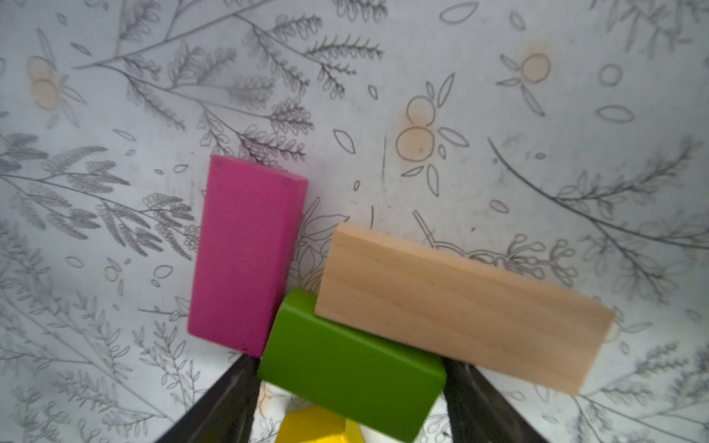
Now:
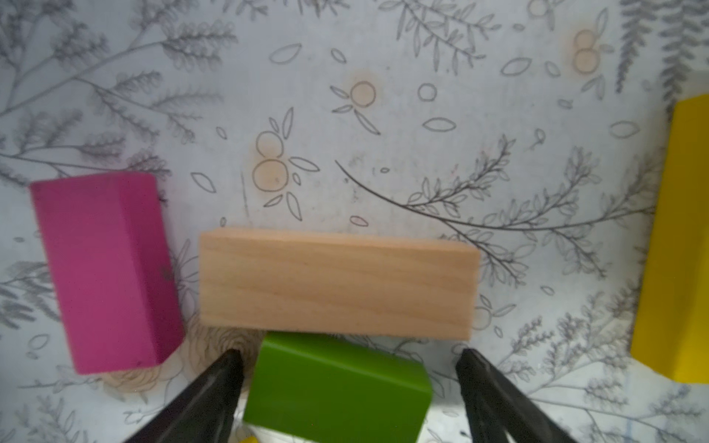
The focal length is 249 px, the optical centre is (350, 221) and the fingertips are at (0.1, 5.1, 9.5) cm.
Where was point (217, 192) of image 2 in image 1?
[357, 153]
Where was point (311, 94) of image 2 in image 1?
[478, 61]
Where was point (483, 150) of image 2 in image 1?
[660, 149]
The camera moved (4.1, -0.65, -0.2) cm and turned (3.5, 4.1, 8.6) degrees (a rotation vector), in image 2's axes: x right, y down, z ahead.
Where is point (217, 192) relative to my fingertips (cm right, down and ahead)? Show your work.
Match in image 1: (357, 153)
Lens distortion: small
Without the rotation = (357, 153) rotated by (-3.5, -4.1, -8.6) degrees = (330, 170)
Disparity in x = 330 − 217 = 113 px
Pixels from centre = 330 − 350 = -20 px
Depth = (focal length × move right − pixels from centre × move ahead) / disparity = (249 × 4.1 − (-20) × (-0.2)) / 113 = (1020.9 − 4) / 113 = 1016.9 / 113 = 9.0 cm
Right of the camera = (x − centre x) × depth / focal length = (217 − 350) × 9.0 / 249 = -4.8 cm
Down from the camera = (y − centre y) × depth / focal length = (192 − 221) × 9.0 / 249 = -1.0 cm
Offset = (right, down, depth) − fingertips = (-4.8, -1.0, 9.0) − (0.1, 5.1, 9.5) = (-4.9, -6.1, -0.5) cm
Would the fingertips close on that exact spot? no
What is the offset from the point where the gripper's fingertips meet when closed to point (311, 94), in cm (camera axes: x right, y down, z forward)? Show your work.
Match in image 1: (478, 61)
Lens distortion: small
Without the rotation = (478, 61) rotated by (-3.5, -4.1, -8.6) degrees = (430, 71)
Disparity in x = 430 − 311 = 119 px
Pixels from centre = 430 − 350 = 80 px
Depth = (focal length × move right − pixels from centre × move ahead) / disparity = (249 × 4.1 − 80 × (-0.2)) / 119 = (1020.9 − (-16)) / 119 = 1036.9 / 119 = 8.7 cm
Right of the camera ≈ -1.4 cm
Down from the camera ≈ -4.2 cm
Offset = (right, down, depth) − fingertips = (-1.4, -4.2, 8.7) − (0.1, 5.1, 9.5) = (-1.5, -9.3, -0.8) cm
Would the fingertips close on that exact spot? no
